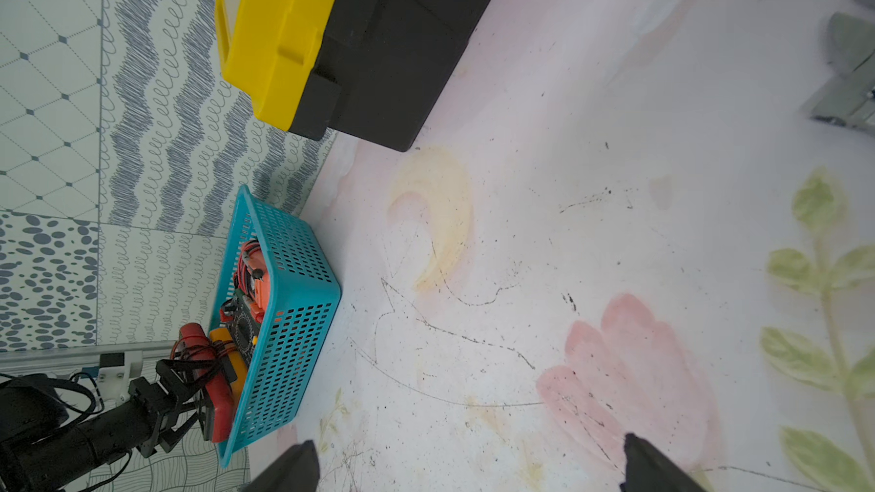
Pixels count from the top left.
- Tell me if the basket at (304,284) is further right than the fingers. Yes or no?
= No
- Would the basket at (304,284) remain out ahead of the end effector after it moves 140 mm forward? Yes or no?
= Yes
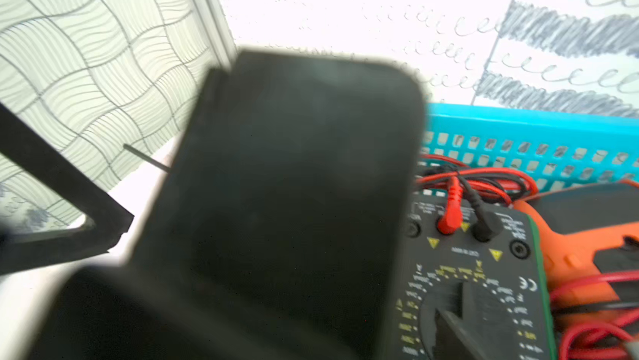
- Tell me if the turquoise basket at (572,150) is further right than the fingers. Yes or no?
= Yes
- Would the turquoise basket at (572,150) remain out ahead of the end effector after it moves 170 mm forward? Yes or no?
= No
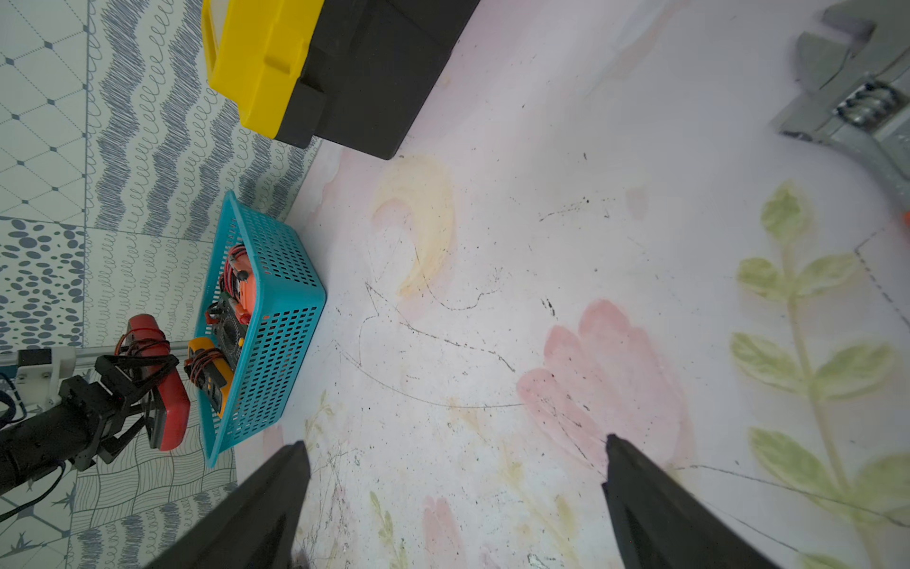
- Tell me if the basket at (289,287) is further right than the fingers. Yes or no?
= No
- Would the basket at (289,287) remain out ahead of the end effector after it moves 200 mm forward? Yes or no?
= Yes
